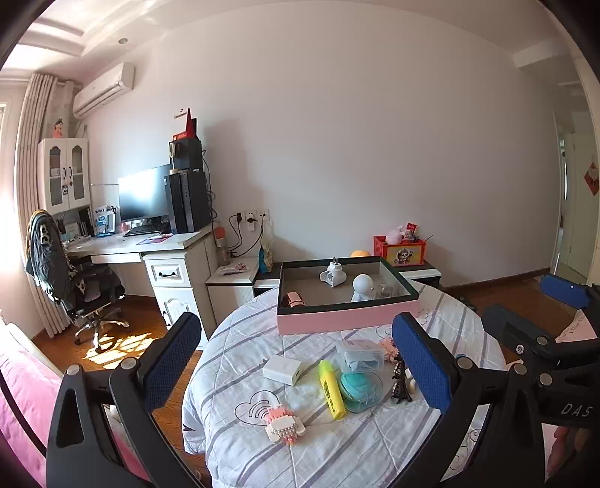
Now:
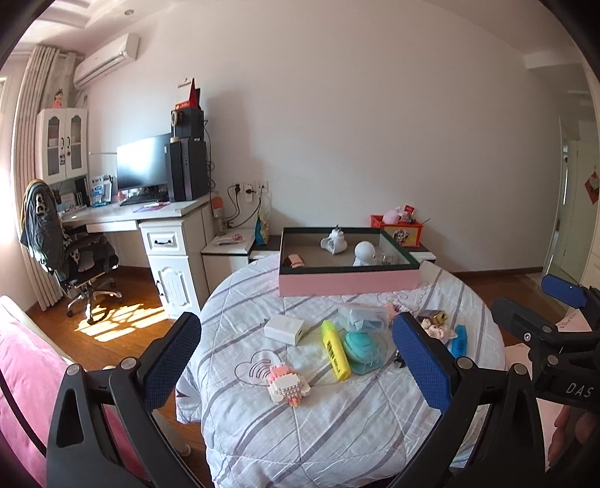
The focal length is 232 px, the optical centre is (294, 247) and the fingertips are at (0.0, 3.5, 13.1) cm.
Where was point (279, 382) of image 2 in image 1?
[275, 423]
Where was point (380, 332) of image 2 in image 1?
[375, 372]
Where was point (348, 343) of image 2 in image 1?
[343, 384]
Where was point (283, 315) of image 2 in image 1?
[282, 356]
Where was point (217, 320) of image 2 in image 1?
[218, 361]
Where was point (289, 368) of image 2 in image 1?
[285, 409]
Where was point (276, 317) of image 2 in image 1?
[274, 358]
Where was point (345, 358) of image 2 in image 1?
[340, 398]
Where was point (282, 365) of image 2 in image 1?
[279, 407]
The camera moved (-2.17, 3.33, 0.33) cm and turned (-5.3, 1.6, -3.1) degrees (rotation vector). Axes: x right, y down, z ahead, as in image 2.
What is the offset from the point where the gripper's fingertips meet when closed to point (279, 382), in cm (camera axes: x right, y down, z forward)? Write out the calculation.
Match in image 1: (275, 423)
Lens distortion: too large to triangulate
Depth ~ 22.2 cm
Right of the camera ~ -1.6 cm
Down from the camera ~ 14.8 cm
Offset = (right, down, depth) - fingertips = (-1.6, 14.8, 22.2) - (0.0, 3.5, 13.1) = (-1.6, 11.3, 9.1) cm
If I closed now, would that point be between the fingertips? no
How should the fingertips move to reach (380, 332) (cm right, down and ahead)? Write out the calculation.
Match in image 1: (375, 372)
Lens distortion: too large to triangulate
Depth ~ 28.2 cm
Right of the camera ~ 11.5 cm
Down from the camera ~ 11.5 cm
Offset = (right, down, depth) - fingertips = (11.5, 11.5, 28.2) - (0.0, 3.5, 13.1) = (11.5, 8.0, 15.1) cm
If I closed now, would that point be between the fingertips? no
